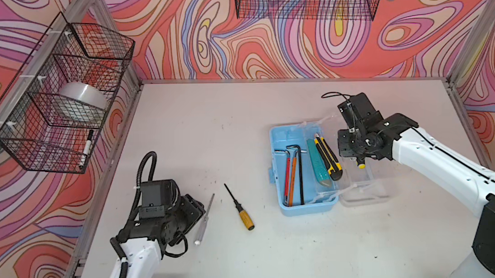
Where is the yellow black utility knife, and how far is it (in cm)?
(334, 167), 90.0 cm
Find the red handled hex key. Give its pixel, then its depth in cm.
(287, 167), 100.9 cm
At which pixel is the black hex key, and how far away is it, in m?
(301, 176), 0.976 m
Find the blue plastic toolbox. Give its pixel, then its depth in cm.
(305, 174), 99.5 cm
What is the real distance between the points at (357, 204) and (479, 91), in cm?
60.5
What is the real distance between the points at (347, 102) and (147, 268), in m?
0.48
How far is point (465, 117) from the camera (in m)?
1.20
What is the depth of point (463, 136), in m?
1.08
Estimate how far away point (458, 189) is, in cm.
51.0
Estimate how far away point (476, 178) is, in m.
0.49
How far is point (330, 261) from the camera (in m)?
0.82
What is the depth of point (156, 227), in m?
0.60
